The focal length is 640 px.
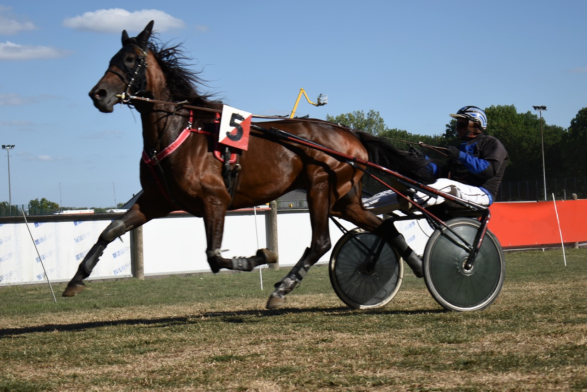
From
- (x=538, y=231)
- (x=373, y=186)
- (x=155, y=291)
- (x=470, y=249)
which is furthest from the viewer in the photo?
(x=538, y=231)

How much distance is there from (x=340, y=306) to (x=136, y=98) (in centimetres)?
307

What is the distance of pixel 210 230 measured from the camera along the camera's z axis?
5430 millimetres

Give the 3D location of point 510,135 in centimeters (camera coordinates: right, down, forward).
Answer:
(2288, -635, 6725)

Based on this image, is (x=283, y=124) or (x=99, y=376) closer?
(x=99, y=376)

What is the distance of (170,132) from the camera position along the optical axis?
5535 mm

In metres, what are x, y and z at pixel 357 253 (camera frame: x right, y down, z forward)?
(0.65, 0.59, 6.56)

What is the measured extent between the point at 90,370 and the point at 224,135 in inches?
89.9

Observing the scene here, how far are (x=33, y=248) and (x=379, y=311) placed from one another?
11677 mm

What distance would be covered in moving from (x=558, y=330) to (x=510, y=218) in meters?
14.0

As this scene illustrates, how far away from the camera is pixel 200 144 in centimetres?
555

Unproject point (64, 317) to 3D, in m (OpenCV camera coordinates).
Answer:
(-2.66, 1.42, 7.44)

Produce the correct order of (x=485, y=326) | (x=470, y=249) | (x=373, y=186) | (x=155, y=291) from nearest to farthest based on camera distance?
(x=485, y=326) < (x=470, y=249) < (x=373, y=186) < (x=155, y=291)

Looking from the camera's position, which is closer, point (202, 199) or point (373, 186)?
point (202, 199)

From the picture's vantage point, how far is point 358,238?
6559mm

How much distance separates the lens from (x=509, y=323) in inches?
196

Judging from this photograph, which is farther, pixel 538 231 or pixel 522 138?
pixel 522 138

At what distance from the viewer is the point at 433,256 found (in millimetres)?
5883

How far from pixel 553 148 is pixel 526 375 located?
64248mm

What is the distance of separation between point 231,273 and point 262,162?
37.9ft

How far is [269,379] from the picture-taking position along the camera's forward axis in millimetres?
3514

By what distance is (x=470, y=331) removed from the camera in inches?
186

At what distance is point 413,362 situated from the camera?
3.79 meters
